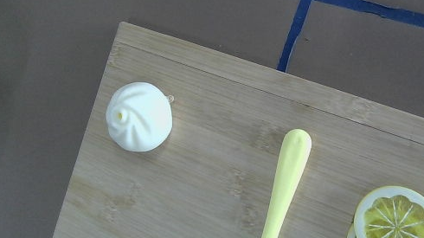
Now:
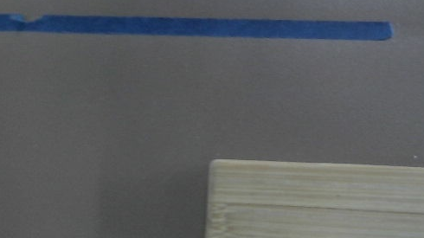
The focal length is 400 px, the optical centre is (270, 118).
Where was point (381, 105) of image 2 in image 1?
[213, 14]
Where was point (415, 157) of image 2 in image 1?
[220, 46]
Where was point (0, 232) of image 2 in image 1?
[39, 35]
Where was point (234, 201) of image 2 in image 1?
[123, 42]
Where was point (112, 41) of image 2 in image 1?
out of view
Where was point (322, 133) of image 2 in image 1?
[181, 22]
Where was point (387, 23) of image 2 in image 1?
out of view
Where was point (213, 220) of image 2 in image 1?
[112, 48]
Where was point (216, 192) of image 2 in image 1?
[118, 36]
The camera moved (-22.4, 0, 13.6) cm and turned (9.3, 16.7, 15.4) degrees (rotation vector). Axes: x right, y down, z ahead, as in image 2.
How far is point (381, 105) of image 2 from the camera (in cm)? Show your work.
In image 1: (213, 14)
Lens distortion: small
With the camera's turn undone = (213, 14) rotated by (-9.3, -16.7, -15.4) degrees = (70, 110)
Disparity in x = 70 - 381 = -311 px
Pixels from centre = 70 - 270 = -200 px
Depth = (focal length * move right - pixels from centre * move ahead) / disparity = (400 * (-22.4) - (-200) * 13.6) / (-311) = (-8960 - (-2720)) / (-311) = -6240 / (-311) = 20.1 cm
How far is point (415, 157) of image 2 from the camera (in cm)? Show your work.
In image 1: (220, 46)
Lens distortion: small
With the camera's turn undone = (220, 46) rotated by (-9.3, -16.7, -15.4) degrees = (86, 141)
Disparity in x = 86 - 415 = -329 px
Pixels from centre = 86 - 270 = -184 px
Depth = (focal length * move right - pixels from centre * move ahead) / disparity = (400 * (-22.4) - (-184) * 13.6) / (-329) = (-8960 - (-2502.4)) / (-329) = -6457.6 / (-329) = 19.6 cm
